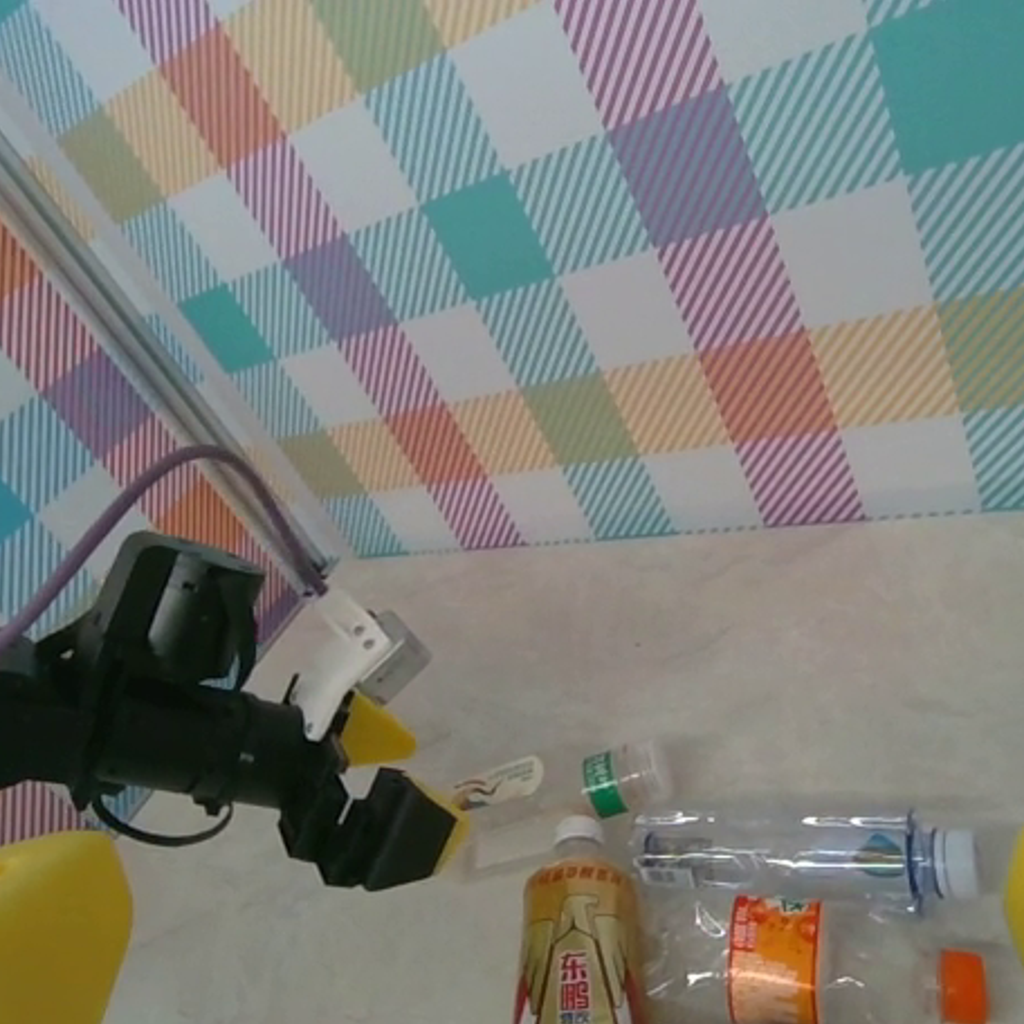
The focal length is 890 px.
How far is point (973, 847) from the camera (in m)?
0.426
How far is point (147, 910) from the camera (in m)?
0.720
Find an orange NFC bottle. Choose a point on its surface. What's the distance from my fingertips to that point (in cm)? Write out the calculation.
Where the fingertips would meet: at (562, 870), depth ≈ 9.3 cm
Orange NFC bottle: at (582, 966), depth ≈ 44.0 cm
Ahead = object depth - fingertip depth = 44.0 - 9.3 = 34.7 cm
Right of the fingertips ≈ 1.6 cm
Down from the fingertips ≈ 18.0 cm
Straight-line distance = √(ahead² + right² + down²) = √(34.7² + 1.6² + 18.0²) = 39.1 cm
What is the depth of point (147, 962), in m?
0.673
